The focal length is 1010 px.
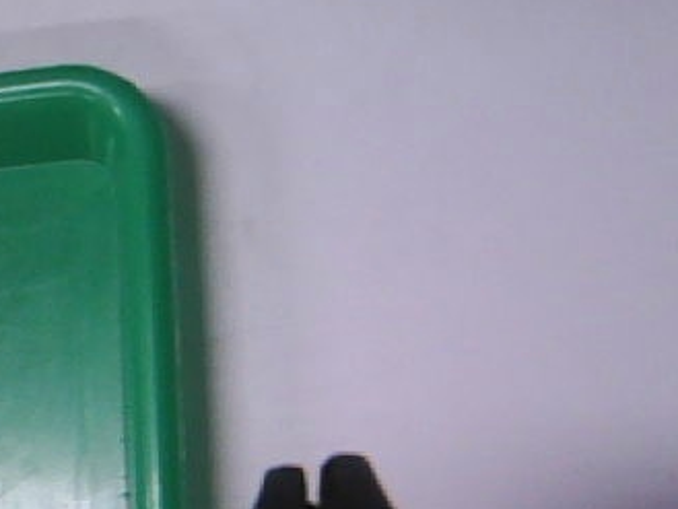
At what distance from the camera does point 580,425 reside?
0.29 m

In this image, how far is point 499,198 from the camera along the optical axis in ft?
1.01

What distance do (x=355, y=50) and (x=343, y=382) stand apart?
0.11 m

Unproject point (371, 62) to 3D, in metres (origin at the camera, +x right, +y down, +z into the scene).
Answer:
(0.010, -0.061, 0.322)

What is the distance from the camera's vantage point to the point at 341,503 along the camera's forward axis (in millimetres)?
100

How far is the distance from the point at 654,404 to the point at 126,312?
0.15 meters

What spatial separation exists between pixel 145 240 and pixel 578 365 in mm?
129

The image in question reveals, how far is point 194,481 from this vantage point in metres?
0.29

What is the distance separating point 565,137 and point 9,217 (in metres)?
0.17

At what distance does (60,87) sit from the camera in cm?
29.5

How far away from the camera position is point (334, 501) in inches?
3.97

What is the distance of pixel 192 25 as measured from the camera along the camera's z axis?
0.33 meters

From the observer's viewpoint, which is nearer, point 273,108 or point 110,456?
point 110,456

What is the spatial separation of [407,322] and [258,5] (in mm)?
115

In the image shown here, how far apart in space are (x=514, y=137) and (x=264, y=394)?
4.30 inches

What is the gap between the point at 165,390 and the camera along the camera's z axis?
0.887 ft

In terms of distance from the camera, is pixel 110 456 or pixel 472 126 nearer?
pixel 110 456

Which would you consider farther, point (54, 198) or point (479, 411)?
point (54, 198)

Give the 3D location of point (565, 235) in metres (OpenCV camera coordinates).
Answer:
(0.067, -0.005, 0.304)

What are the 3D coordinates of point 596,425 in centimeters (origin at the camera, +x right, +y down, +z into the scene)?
(7.3, 4.8, 28.9)

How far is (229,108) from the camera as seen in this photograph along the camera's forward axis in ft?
1.05
